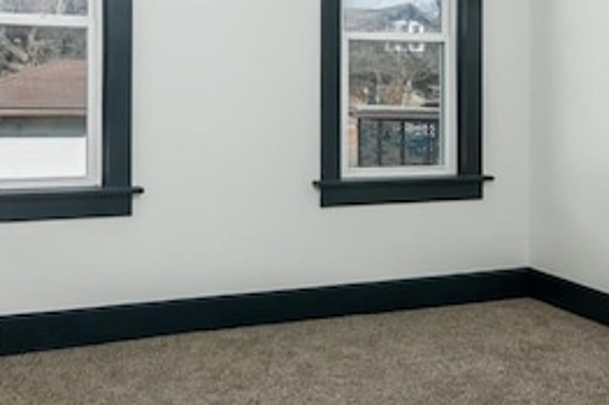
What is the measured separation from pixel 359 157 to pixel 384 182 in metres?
0.21

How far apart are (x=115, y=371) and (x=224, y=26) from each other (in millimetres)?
1618

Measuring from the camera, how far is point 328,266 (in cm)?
395

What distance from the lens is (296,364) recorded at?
3287 mm

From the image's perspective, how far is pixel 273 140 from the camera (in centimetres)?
373

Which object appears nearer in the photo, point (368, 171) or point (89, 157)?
point (89, 157)

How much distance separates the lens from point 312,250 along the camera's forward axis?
12.8 feet

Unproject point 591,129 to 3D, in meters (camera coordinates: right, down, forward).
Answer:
(1.47, -0.39, 4.01)

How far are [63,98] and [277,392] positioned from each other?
1587mm

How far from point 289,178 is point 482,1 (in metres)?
1.51

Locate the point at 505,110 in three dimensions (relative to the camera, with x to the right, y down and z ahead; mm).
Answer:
(1128, -533, 4347)

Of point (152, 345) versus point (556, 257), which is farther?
point (556, 257)

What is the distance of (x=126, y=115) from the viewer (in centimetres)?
335

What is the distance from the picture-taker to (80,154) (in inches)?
135

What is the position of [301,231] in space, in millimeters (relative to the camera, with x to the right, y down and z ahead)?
(-26, 135, 3856)

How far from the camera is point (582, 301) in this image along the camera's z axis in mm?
4141

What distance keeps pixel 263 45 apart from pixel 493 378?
179 cm

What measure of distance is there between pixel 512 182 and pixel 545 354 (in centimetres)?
118

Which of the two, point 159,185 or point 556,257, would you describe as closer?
point 159,185

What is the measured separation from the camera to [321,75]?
3.79 meters

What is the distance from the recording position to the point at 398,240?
412 centimetres
